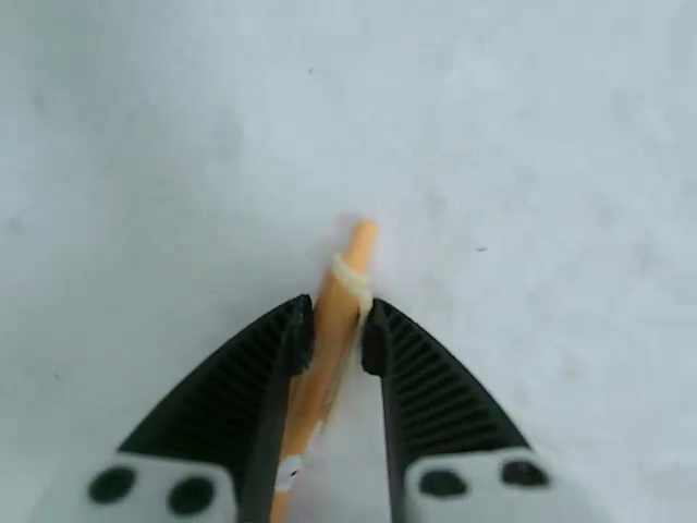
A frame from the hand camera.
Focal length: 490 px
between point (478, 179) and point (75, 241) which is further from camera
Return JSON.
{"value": "point (75, 241)"}
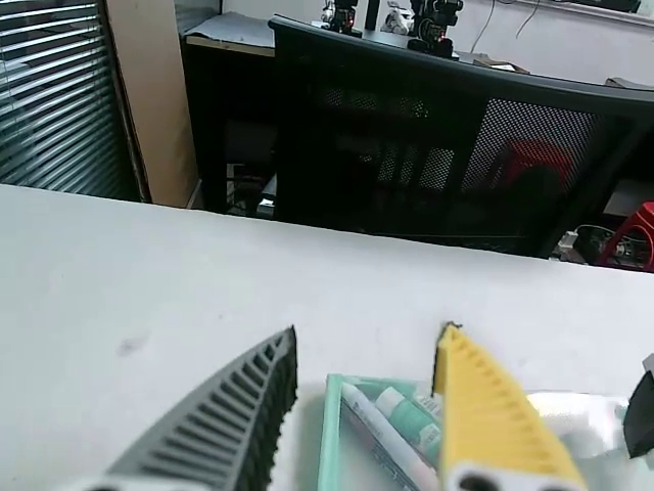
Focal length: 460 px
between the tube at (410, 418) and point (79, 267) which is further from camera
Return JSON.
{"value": "point (79, 267)"}
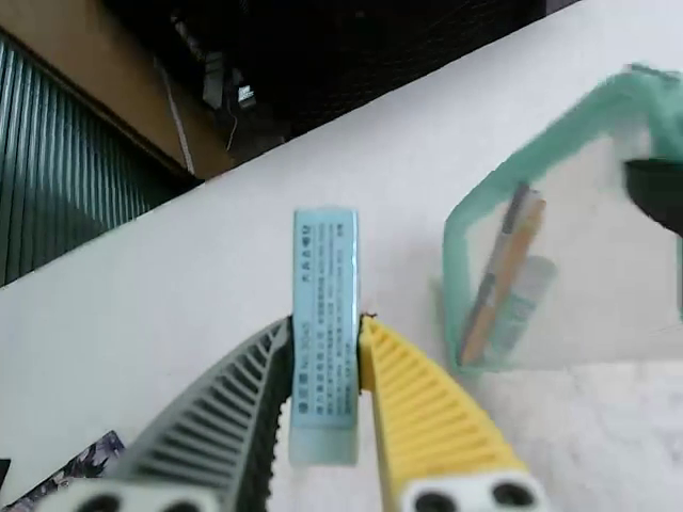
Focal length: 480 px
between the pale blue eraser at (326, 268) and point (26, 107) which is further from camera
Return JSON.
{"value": "point (26, 107)"}
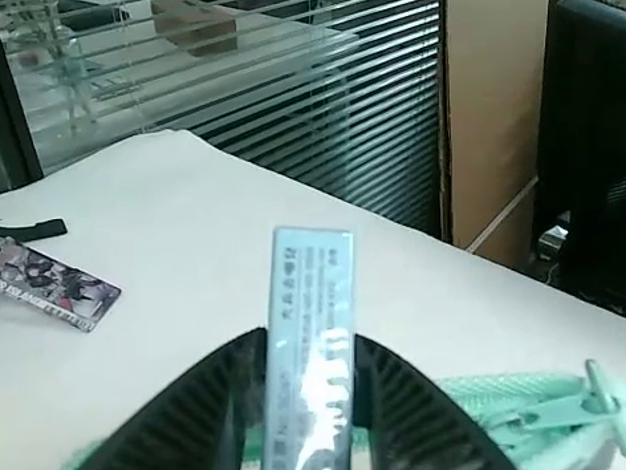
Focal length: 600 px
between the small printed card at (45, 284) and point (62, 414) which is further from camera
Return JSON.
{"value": "small printed card at (45, 284)"}
